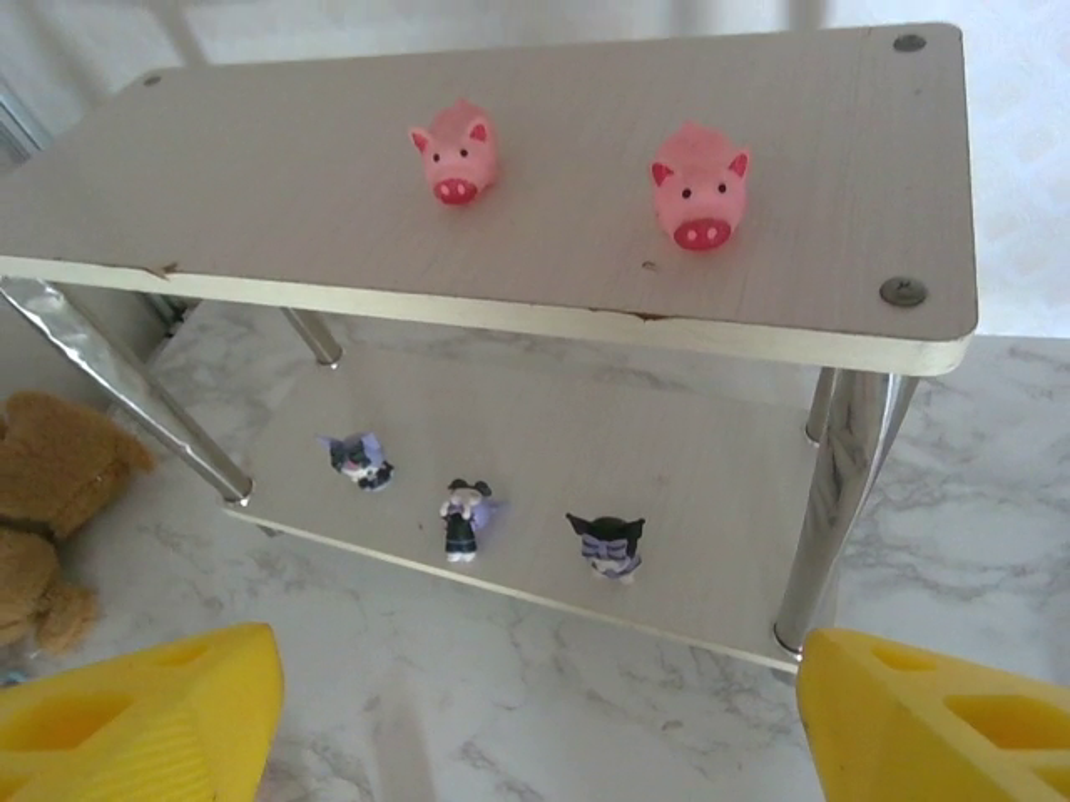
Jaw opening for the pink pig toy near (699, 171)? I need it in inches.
Around 1.1 inches, I'd say.
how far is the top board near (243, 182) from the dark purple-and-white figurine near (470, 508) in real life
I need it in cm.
approx 25.7 centimetres
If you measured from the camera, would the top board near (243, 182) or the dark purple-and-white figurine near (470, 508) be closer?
That's the top board.
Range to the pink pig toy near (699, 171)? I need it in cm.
It's 21.1 centimetres away.
